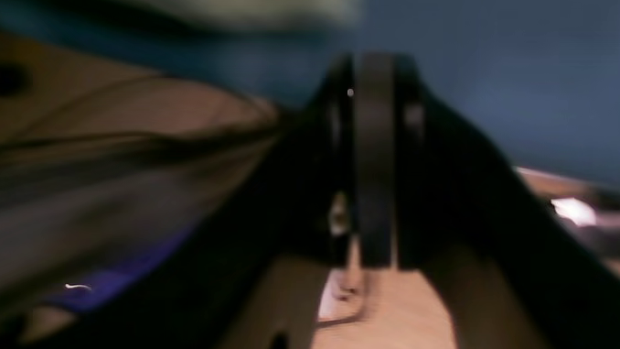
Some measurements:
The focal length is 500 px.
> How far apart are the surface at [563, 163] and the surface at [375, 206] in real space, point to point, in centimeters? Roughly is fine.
12
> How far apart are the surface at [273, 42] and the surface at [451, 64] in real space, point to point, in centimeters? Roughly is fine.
8
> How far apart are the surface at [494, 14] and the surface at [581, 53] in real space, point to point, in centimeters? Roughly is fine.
4
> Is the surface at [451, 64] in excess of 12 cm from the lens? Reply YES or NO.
YES
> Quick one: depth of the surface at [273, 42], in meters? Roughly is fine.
0.22
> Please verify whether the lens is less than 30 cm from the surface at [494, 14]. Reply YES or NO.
YES
